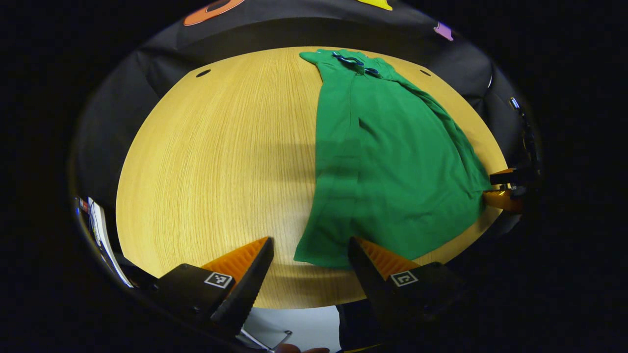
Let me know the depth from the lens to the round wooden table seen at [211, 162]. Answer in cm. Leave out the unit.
19.5

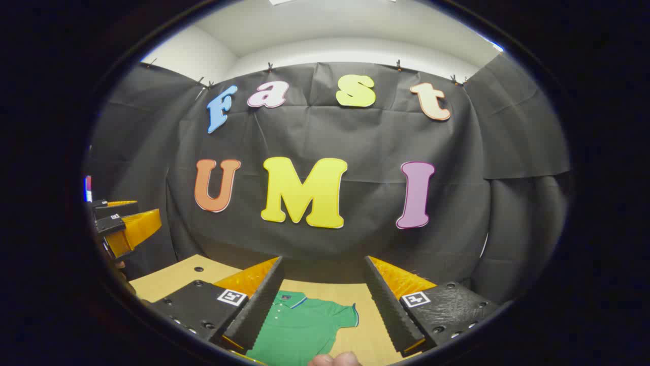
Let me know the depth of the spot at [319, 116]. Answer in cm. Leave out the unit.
66.9

